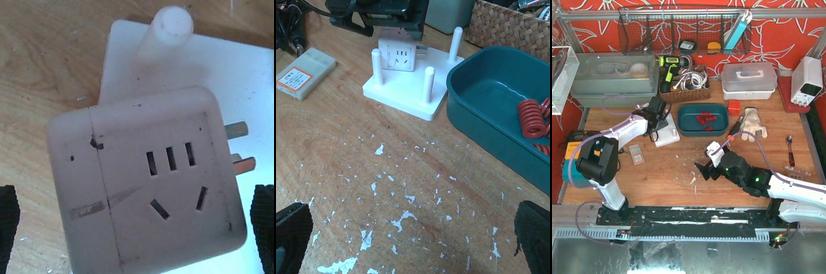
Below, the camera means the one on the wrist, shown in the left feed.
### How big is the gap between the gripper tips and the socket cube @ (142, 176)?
12 millimeters

